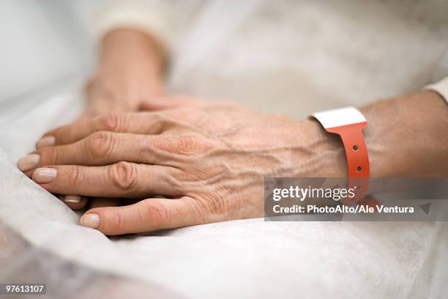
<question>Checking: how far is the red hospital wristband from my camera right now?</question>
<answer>13.0 inches, roughly.</answer>
